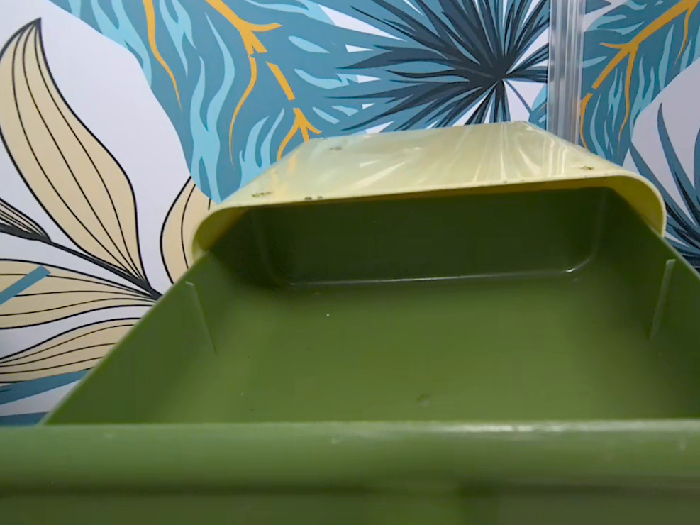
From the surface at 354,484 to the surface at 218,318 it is 15.2 centimetres.
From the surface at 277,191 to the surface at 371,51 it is 44.1 centimetres.
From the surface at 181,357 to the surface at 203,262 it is 4.1 centimetres.
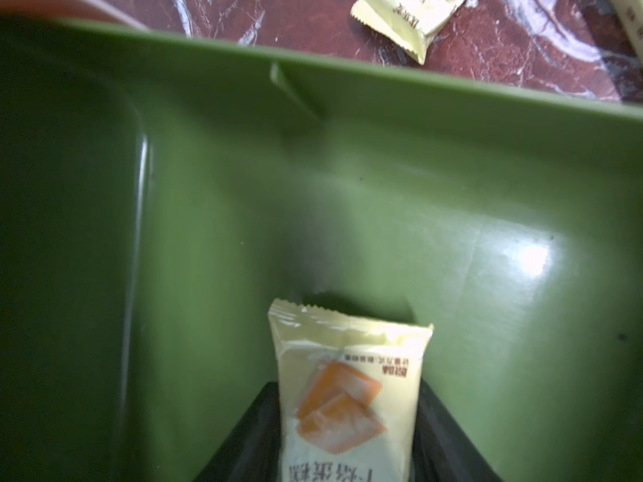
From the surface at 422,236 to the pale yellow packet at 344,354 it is 4.2 centimetres.
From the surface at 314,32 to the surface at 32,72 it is 14.6 centimetres.
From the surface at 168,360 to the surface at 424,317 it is 11.3 centimetres.
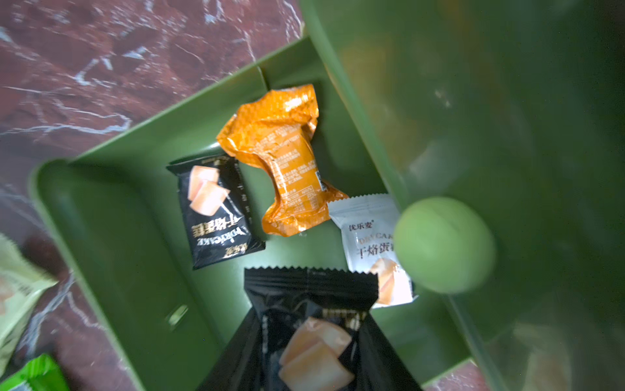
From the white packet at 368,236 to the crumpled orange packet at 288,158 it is 7.1 centimetres.
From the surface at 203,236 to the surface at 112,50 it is 14.8 centimetres.
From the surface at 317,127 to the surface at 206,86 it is 9.1 centimetres.
